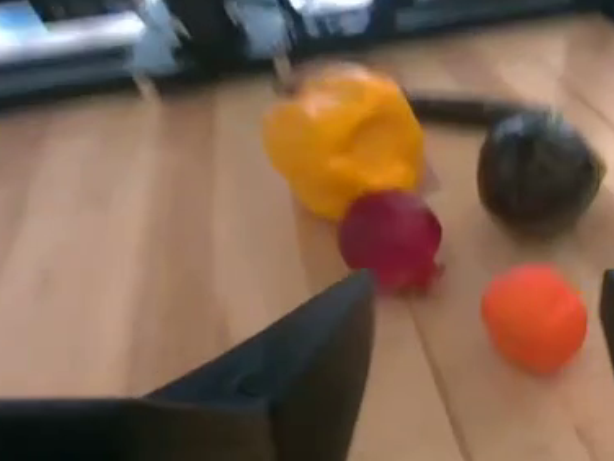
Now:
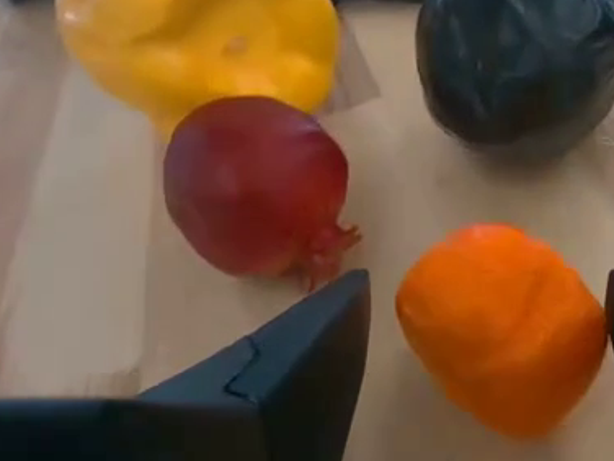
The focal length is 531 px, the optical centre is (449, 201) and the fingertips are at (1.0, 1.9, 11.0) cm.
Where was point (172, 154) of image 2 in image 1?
[353, 219]
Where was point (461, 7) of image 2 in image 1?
[509, 153]
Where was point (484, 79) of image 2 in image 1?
[519, 191]
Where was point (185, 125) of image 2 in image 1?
[357, 203]
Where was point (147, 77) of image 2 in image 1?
[333, 173]
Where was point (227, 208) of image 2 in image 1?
[383, 250]
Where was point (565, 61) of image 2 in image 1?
[564, 183]
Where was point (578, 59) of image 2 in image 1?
[571, 182]
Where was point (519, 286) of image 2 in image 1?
[546, 300]
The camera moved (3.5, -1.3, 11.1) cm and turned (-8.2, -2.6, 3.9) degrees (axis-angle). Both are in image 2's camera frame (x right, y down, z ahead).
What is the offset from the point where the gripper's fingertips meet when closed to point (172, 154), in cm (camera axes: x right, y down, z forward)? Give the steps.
Match in image 1: (353, 219)
Lens distortion: small
With the camera's turn undone = (353, 219) rotated by (8.2, 2.6, -3.9) degrees = (376, 149)
Parallax in x = 376 − 172 = 204 px
Pixels from centre = 376 − 449 = -73 px
Depth = (focal length × move right − pixels from centre × move ahead) / parallax = (531 × 3.5 − (-73) × 11.1) / 204 = (1858.5 − (-810.3)) / 204 = 2668.8 / 204 = 13.1 cm
Right of the camera = (x − centre x) × depth / focal length = (172 − 449) × 13.1 / 531 = -6.8 cm
Down from the camera = (y − centre y) × depth / focal length = (154 − 201) × 13.1 / 531 = -1.2 cm
From the fingertips = (right, down, depth) − fingertips = (-6.8, -1.2, 13.1) − (1.0, 1.9, 11.0) = (-7.8, -3.1, 2.1) cm
Is that point where the fingertips would close? no
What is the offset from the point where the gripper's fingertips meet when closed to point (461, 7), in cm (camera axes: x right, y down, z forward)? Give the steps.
Match in image 1: (509, 153)
Lens distortion: small
With the camera's turn undone = (509, 153) rotated by (8.2, 2.6, -3.9) degrees = (529, 69)
Parallax in x = 529 − 461 = 68 px
Pixels from centre = 529 − 449 = 80 px
Depth = (focal length × move right − pixels from centre × move ahead) / parallax = (531 × 3.5 − 80 × 11.1) / 68 = (1858.5 − 888) / 68 = 970.5 / 68 = 14.3 cm
Right of the camera = (x − centre x) × depth / focal length = (461 − 449) × 14.3 / 531 = 0.3 cm
Down from the camera = (y − centre y) × depth / focal length = (7 − 201) × 14.3 / 531 = -5.2 cm
From the fingertips = (right, down, depth) − fingertips = (0.3, -5.2, 14.3) − (1.0, 1.9, 11.0) = (-0.7, -7.1, 3.3) cm
Is that point where the fingertips would close? no
